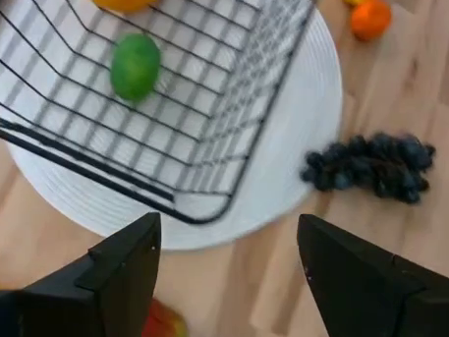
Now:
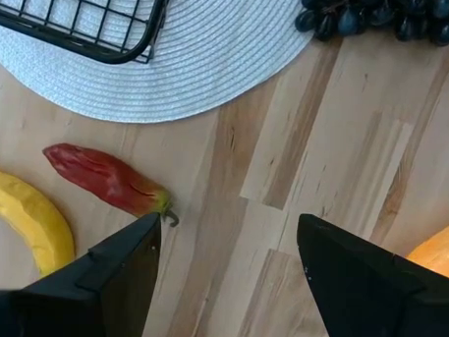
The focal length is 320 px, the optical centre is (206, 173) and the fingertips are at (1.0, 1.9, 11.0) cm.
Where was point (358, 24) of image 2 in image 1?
[349, 183]
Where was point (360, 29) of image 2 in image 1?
[350, 186]
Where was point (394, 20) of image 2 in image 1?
[374, 183]
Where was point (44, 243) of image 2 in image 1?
out of view
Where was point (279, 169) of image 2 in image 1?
[285, 299]
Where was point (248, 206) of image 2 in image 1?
[257, 335]
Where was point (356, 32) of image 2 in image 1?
[346, 188]
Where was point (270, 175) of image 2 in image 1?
[277, 304]
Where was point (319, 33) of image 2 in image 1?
[319, 184]
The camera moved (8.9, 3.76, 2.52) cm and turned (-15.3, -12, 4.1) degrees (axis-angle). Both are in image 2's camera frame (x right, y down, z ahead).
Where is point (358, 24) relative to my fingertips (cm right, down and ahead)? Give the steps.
In image 1: (349, 183)
Lens distortion: small
Corrected for the turn = (349, 183) rotated by (15.3, 12, -4.1) degrees = (444, 76)
Shift in x = 444 − 358 = 86 px
Pixels from centre = 444 − 206 = 238 px
Depth = (focal length × move right − pixels from centre × move ahead) ÷ shift = (320 × 8.9 − 238 × 2.52) ÷ 86 = (2848 − 599.76) ÷ 86 = 2248.24 ÷ 86 = 26.1 cm
Right of the camera ≈ 12.6 cm
Down from the camera ≈ -12.4 cm
Offset = (right, down, depth) − fingertips = (12.6, -12.4, 26.1) − (1.0, 1.9, 11.0) = (11.6, -14.3, 15.1) cm
Between the fingers? no
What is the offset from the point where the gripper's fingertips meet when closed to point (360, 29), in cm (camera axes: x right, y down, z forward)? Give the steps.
In image 1: (350, 186)
Lens distortion: small
Corrected for the turn = (350, 186) rotated by (15.3, 12, -4.1) degrees = (445, 80)
Shift in x = 445 − 360 = 85 px
Pixels from centre = 445 − 206 = 239 px
Depth = (focal length × move right − pixels from centre × move ahead) ÷ shift = (320 × 8.9 − 239 × 2.52) ÷ 85 = (2848 − 602.28) ÷ 85 = 2245.72 ÷ 85 = 26.4 cm
Right of the camera ≈ 12.9 cm
Down from the camera ≈ -12.1 cm
Offset = (right, down, depth) − fingertips = (12.9, -12.1, 26.4) − (1.0, 1.9, 11.0) = (11.9, -14.0, 15.4) cm
Between the fingers? no
